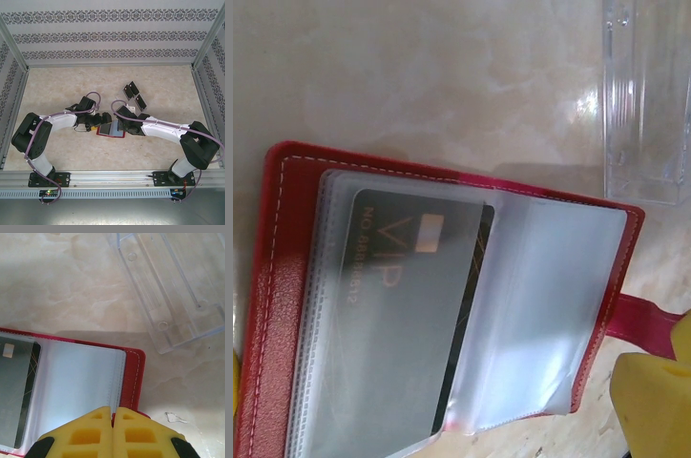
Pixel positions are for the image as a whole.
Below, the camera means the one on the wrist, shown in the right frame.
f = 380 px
how far should the hand go to the side and up or down to be in front of the holder at (668, 96) Answer: Slide 5.1 in right and 2.0 in up.
From this vantage point, how far off is the holder at (668, 96)? Answer: That's 7.9 in.
